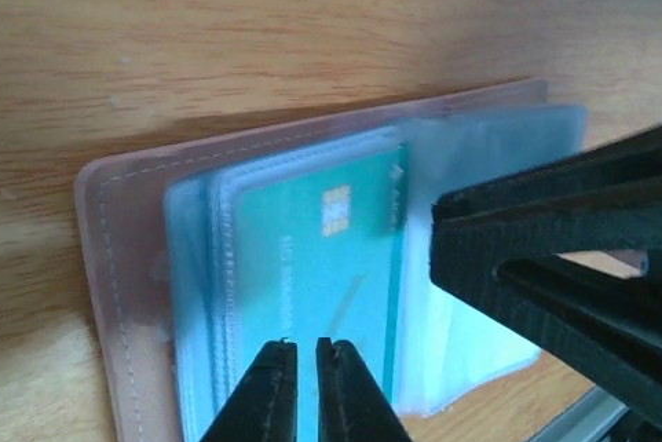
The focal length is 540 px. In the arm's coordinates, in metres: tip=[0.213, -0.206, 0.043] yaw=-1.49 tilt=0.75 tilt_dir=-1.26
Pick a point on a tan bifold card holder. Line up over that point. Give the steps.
Tan bifold card holder: at (119, 189)
Going straight down, the gripper lands at: (238, 319)
Error right in the image ≈ -0.018 m
Error up in the image ≈ 0.030 m
Image right, in the arm's axes = (cos(yaw), sin(yaw)) = (cos(-1.49), sin(-1.49)) = (0.081, -0.997)
Image up, in the arm's axes = (-sin(yaw), cos(yaw)) = (0.997, 0.081)
Move = error right × image right + error up × image up = -0.018 × (0.081, -0.997) + 0.030 × (0.997, 0.081) = (0.028, 0.020) m
New position = tip + move = (0.213, -0.206) + (0.028, 0.020) = (0.241, -0.186) m
Distance to move = √(0.028² + 0.020²) = 0.034 m
Lined up to begin with (within 0.02 m)? 0.034 ≥ 0.02, so no
